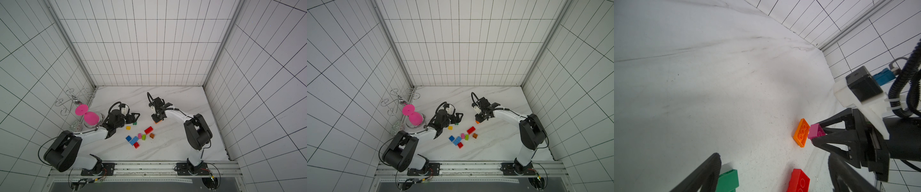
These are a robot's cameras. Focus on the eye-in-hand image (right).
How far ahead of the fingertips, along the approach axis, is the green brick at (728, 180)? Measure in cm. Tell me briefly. 1.5 cm in the pointing direction.
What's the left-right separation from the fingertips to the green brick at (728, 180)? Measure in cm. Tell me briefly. Estimate: 5.7 cm left.
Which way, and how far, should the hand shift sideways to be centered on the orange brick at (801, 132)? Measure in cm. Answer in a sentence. I'd say 7.2 cm right.
